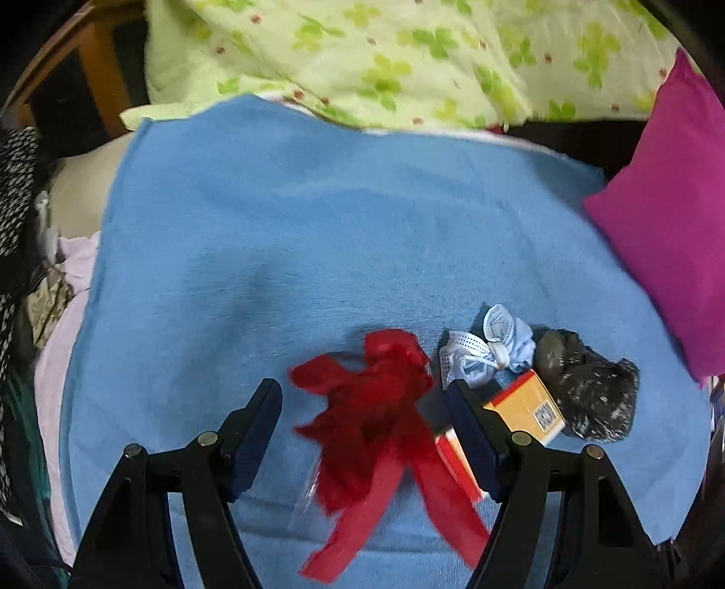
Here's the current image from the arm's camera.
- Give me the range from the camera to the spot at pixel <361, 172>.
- 11.6 inches
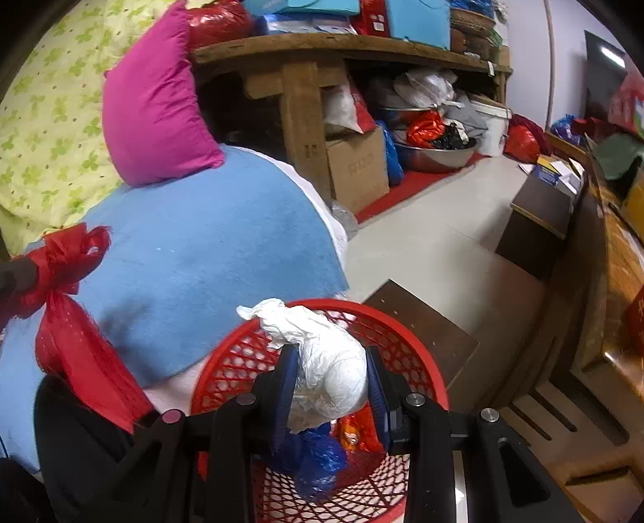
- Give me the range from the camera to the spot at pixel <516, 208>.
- 22.0 inches
